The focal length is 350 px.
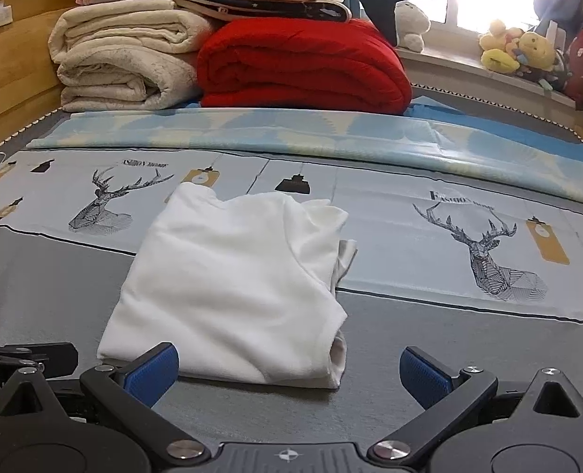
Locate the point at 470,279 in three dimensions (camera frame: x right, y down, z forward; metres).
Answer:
(0.232, 0.052, 0.411)

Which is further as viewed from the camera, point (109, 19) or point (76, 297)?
point (109, 19)

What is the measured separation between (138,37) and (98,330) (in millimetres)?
918

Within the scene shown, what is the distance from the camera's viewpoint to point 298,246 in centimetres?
38.1

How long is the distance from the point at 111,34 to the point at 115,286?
0.918 meters

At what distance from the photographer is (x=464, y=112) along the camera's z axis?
101.1cm

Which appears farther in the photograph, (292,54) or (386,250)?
(292,54)

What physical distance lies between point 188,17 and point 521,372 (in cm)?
109.3

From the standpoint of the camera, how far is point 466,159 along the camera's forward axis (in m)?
0.696

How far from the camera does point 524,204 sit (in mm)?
578

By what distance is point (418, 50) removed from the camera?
1197 millimetres

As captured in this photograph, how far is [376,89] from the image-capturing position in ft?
2.706

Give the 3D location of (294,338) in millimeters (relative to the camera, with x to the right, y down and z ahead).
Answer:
(2, 86, 289)

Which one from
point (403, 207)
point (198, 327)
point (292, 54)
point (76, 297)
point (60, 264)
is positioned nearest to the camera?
point (198, 327)

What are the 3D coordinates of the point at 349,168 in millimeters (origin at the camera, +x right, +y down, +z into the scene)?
(109, -128, 648)

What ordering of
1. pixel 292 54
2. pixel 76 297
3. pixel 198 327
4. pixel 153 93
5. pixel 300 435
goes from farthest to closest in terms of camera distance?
1. pixel 153 93
2. pixel 292 54
3. pixel 76 297
4. pixel 198 327
5. pixel 300 435

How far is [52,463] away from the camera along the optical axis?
0.041 meters

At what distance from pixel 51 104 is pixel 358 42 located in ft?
3.543

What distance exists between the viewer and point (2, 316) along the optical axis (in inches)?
13.27

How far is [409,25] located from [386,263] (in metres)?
1.211

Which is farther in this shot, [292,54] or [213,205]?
[292,54]

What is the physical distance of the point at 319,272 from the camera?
0.353 m

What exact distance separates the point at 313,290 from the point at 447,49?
5.403ft
